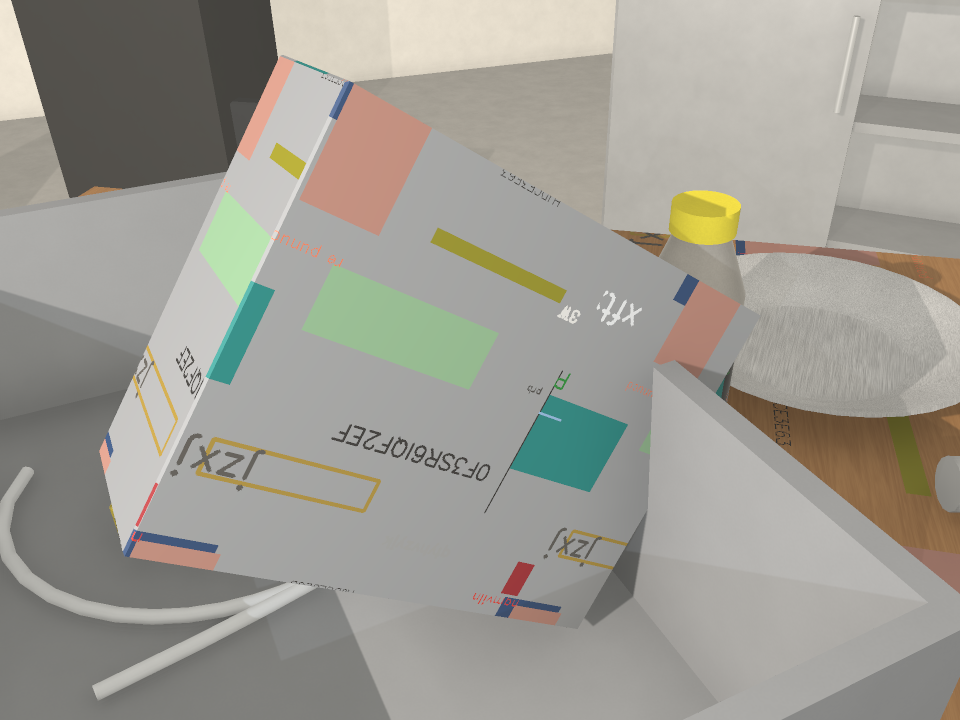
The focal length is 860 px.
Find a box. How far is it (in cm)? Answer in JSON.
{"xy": [402, 371], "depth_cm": 26.2}
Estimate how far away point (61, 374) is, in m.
0.489
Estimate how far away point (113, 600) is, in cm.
37.5
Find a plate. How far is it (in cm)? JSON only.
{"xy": [846, 338], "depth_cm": 54.2}
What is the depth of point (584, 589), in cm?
34.3
